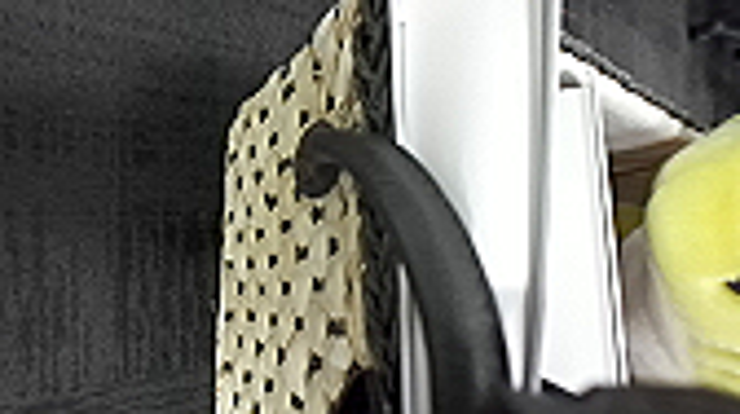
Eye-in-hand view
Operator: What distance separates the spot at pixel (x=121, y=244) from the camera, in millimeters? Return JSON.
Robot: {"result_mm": 373}
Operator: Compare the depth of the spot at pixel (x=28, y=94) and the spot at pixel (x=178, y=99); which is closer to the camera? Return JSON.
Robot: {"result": "spot at pixel (x=28, y=94)"}
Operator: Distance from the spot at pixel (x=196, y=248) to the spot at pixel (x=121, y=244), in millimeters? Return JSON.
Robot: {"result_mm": 68}
